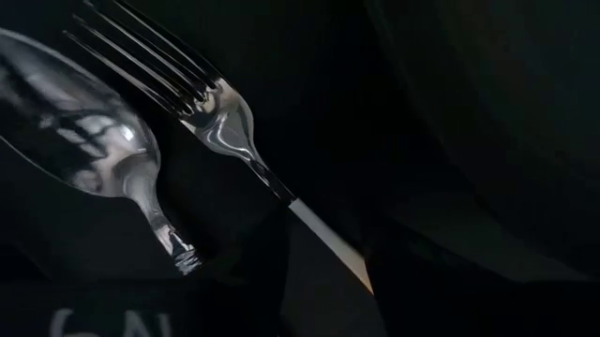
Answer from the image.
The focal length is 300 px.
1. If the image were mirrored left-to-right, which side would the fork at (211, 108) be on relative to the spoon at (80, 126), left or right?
left
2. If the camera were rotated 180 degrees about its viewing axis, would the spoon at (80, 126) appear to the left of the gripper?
no
